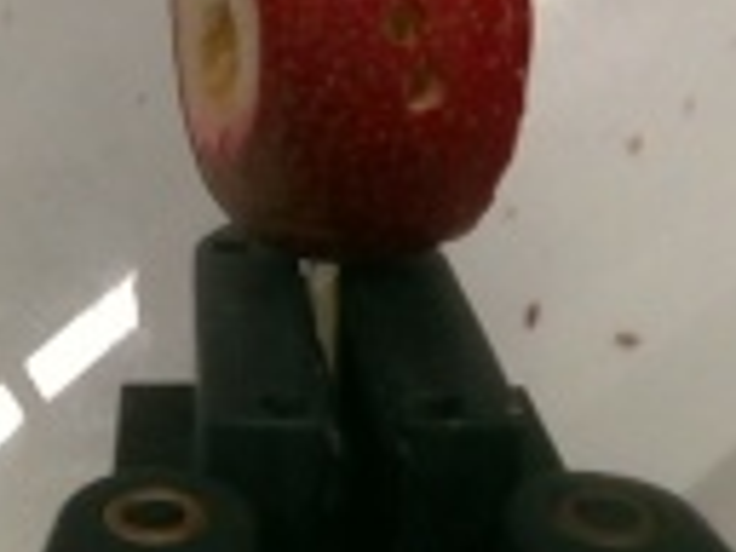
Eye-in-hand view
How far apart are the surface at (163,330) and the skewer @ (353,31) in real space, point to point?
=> 57 mm.
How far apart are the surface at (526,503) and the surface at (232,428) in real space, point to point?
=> 18 mm.
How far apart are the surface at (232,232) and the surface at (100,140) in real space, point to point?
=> 40 mm.
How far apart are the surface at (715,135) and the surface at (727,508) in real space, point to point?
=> 43 mm.
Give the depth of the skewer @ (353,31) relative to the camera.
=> 80 mm.
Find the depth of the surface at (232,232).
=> 100 mm.
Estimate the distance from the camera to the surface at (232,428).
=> 77 mm.
